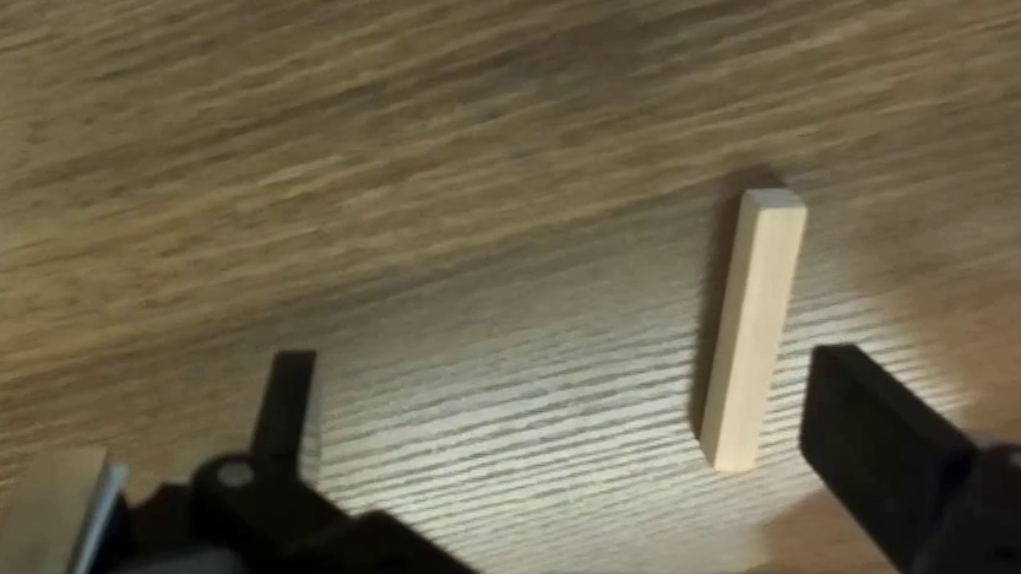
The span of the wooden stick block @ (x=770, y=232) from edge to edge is 1.3 centimetres.
